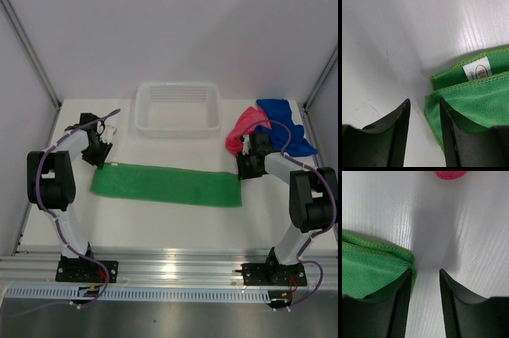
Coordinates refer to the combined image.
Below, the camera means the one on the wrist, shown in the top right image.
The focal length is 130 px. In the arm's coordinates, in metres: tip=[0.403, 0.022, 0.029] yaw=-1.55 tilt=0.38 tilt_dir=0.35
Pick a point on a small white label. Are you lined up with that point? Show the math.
Small white label: at (478, 70)
Going straight down, the gripper lands at: (424, 91)
Error right in the image ≈ 0.057 m
Error up in the image ≈ 0.033 m
Image right, in the arm's axes = (cos(yaw), sin(yaw)) = (cos(-1.55), sin(-1.55)) = (0.021, -1.000)
Image up, in the arm's axes = (-sin(yaw), cos(yaw)) = (1.000, 0.021)
Move = error right × image right + error up × image up = 0.057 × (0.021, -1.000) + 0.033 × (1.000, 0.021) = (0.034, -0.056) m
New position = tip + move = (0.403, 0.022) + (0.034, -0.056) = (0.437, -0.034) m
Length of the move = √(0.034² + (-0.056)²) = 0.066 m
Lined up (within 0.02 m)? 0.066 ≥ 0.02, so no
